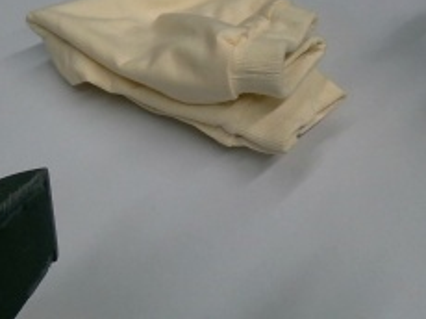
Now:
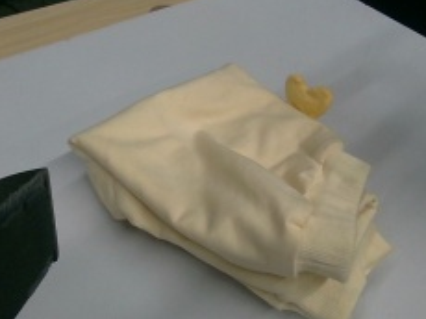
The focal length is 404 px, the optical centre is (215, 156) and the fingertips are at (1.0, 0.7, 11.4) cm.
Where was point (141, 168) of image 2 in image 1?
[93, 32]
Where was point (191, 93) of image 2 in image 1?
out of view
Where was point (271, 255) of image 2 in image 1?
[206, 73]
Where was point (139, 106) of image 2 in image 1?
out of view
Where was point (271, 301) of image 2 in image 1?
[219, 138]
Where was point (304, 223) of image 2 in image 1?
[237, 41]
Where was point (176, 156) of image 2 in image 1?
[132, 31]
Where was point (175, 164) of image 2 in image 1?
[129, 35]
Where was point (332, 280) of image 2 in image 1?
[275, 105]
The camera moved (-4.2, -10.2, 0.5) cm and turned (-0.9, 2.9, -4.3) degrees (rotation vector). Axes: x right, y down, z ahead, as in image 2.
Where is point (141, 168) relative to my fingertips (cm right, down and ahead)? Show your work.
Same point in image 1: (93, 32)
Lens distortion: small
Corrected for the turn = (93, 32) rotated by (0.9, -2.9, 4.3) degrees = (80, 13)
Parallax in y = 13 - 168 = -155 px
Pixels from centre = 13 - 156 = -143 px
Depth = (focal length * move down - pixels from centre * move ahead) / parallax = (404 * (-10.2) - (-143) * 0.5) / (-155) = (-4120.8 - (-71.5)) / (-155) = -4049.3 / (-155) = 26.1 cm
Right of the camera = (x - centre x) * depth / focal length = (141 - 215) * 26.1 / 404 = -4.8 cm
Down from the camera = (y - centre y) * depth / focal length = (168 - 156) * 26.1 / 404 = 0.8 cm
Offset = (right, down, depth) - fingertips = (-4.8, 0.8, 26.1) - (1.0, 0.7, 11.4) = (-5.8, 0.1, 14.7) cm
Would closing now pinch that exact spot? no
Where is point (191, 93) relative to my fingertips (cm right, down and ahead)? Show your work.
Same point in image 1: out of view, so can't triangulate
Estimated depth ≈ 32.9 cm
Right of the camera = (x - centre x) * depth / focal length = (191 - 215) * 32.9 / 404 = -2.0 cm
Down from the camera = (y - centre y) * depth / focal length = (93 - 156) * 32.9 / 404 = -5.1 cm
Offset = (right, down, depth) - fingertips = (-2.0, -5.1, 32.9) - (1.0, 0.7, 11.4) = (-3.0, -5.8, 21.5) cm
Would closing now pinch that exact spot? no
